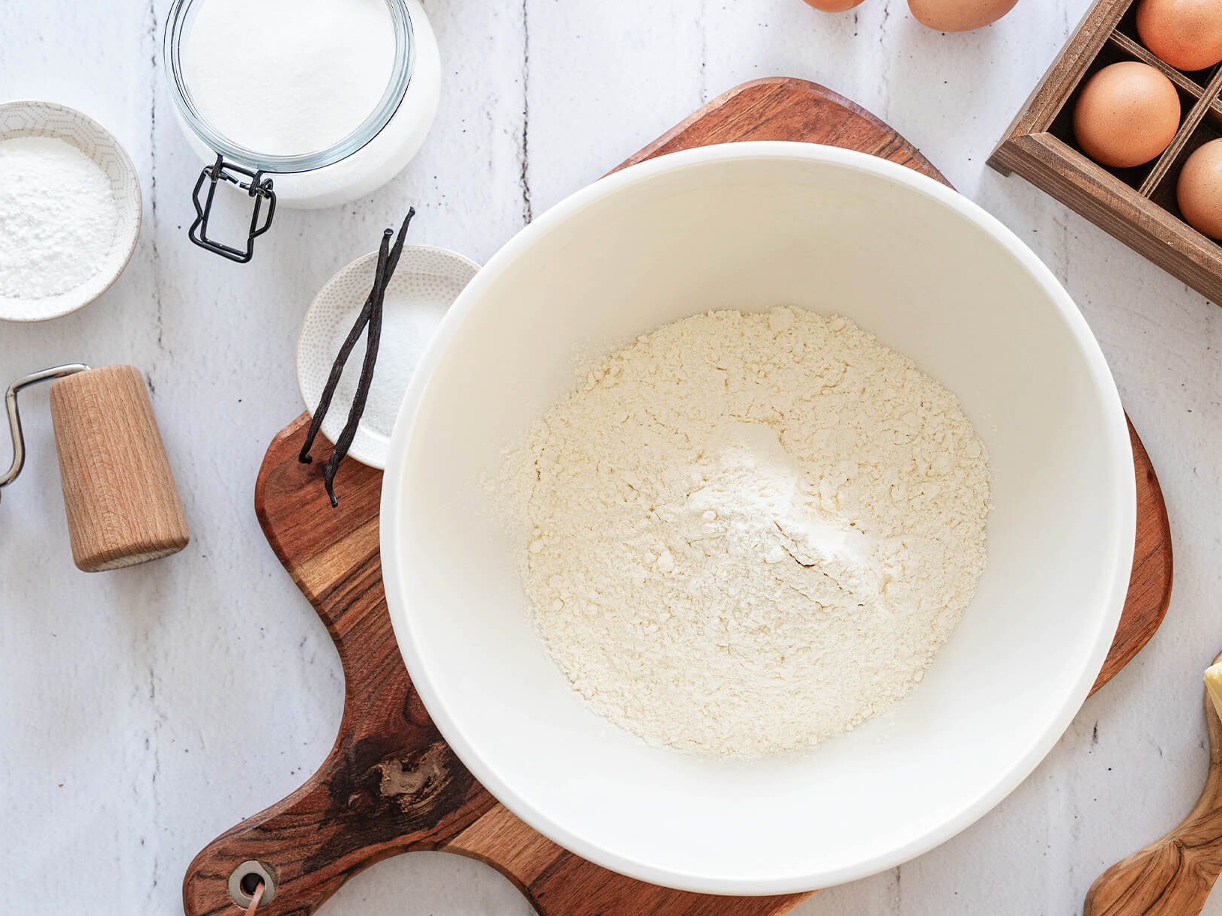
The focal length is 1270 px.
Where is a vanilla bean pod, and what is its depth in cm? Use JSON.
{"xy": [368, 362], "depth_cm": 54.0}
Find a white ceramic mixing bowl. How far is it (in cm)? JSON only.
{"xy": [751, 266], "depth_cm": 56.4}
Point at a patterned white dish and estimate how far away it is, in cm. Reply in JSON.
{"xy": [345, 310], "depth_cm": 57.4}
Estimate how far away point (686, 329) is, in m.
0.57
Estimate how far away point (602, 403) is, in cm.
56.2
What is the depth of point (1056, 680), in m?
0.51
